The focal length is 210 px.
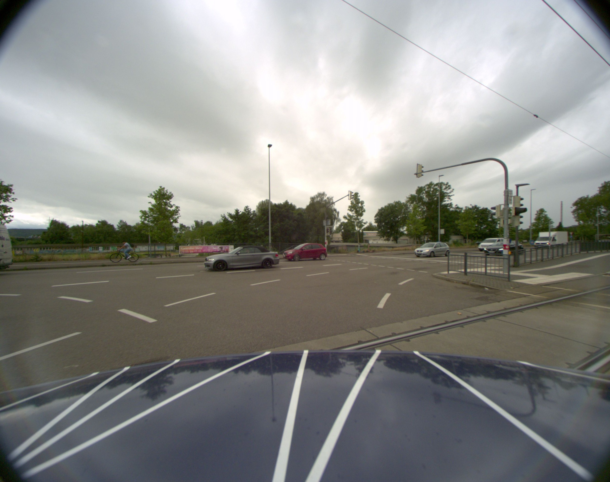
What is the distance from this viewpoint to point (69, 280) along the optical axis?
978 cm

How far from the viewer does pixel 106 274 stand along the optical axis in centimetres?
1180

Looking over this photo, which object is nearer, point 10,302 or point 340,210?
point 10,302

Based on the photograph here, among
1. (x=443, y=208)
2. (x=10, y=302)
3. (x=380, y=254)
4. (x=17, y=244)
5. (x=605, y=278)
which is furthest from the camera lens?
(x=443, y=208)

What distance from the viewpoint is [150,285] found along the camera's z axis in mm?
8475

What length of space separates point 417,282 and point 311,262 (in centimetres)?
1015

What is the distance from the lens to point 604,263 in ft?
40.1

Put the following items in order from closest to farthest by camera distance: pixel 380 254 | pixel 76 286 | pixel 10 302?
pixel 10 302, pixel 76 286, pixel 380 254

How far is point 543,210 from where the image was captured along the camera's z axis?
48.8m

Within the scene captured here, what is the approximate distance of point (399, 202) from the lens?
6343 centimetres

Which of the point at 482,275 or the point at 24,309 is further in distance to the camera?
the point at 482,275

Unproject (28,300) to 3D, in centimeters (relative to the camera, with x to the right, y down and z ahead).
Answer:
(-823, 168, 635)

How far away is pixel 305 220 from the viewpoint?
5283cm

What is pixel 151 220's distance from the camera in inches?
795

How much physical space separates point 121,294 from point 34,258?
1703 cm

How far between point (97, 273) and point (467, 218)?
50791 millimetres

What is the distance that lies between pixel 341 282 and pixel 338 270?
3762 millimetres

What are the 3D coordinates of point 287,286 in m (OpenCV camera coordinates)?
(-0.69, 1.62, 8.07)

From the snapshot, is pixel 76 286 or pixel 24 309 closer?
pixel 24 309

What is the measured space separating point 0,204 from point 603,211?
11774 centimetres

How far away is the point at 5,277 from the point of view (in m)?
10.7

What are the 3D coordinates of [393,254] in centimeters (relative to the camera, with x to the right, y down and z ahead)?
(1052, 137, 2574)

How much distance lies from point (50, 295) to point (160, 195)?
15.5m
